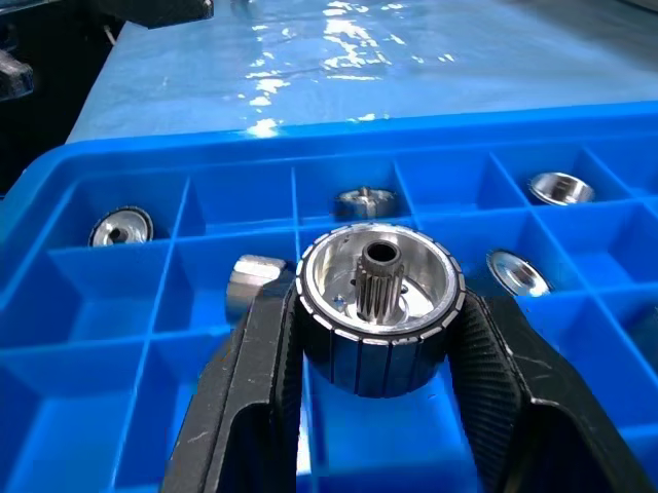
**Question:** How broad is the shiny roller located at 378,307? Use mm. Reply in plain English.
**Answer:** The shiny roller located at 378,307 is approximately 31 millimeters in width.

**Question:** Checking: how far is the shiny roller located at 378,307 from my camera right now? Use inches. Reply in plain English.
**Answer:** The distance between the lens and the shiny roller located at 378,307 is 3 inches.

